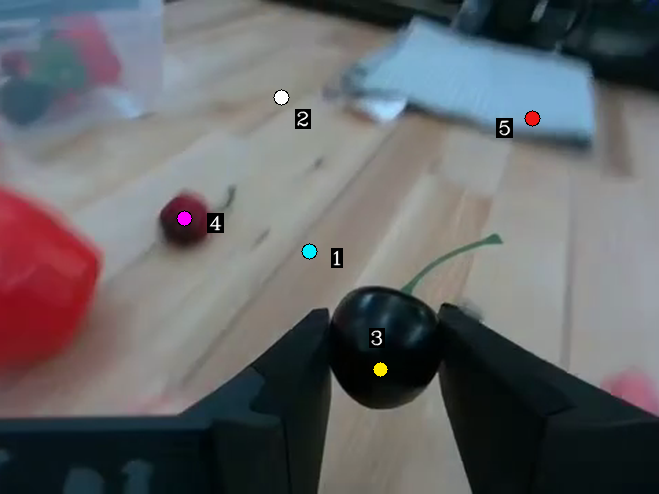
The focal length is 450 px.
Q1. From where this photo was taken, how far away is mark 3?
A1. around 9.1 cm

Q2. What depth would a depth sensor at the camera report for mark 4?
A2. around 19.5 cm

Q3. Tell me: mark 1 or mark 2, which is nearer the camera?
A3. mark 1

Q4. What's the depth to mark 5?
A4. around 33.6 cm

